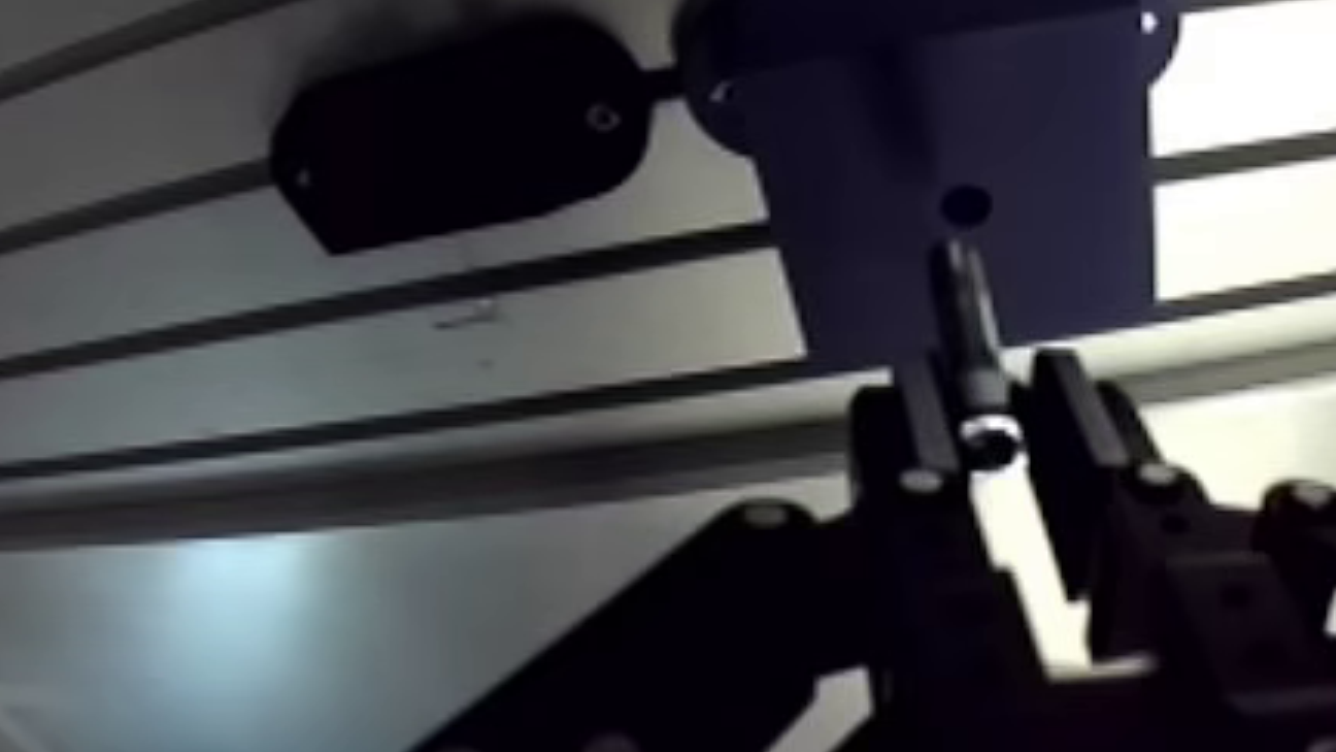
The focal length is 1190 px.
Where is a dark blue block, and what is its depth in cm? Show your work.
Position in the image: (972, 153)
Endpoints: (744, 157), (1149, 89)
Span in the image = sqrt((1149 - 744)**2 + (157 - 89)**2) = 411 px
Actual span ~ 7.6 cm
Depth = focal length * actual span / span in the image = 1190 * 7.6 / 411 = 22.0 cm
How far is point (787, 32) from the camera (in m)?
0.215
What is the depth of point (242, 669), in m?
0.454
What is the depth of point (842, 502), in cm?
36.6
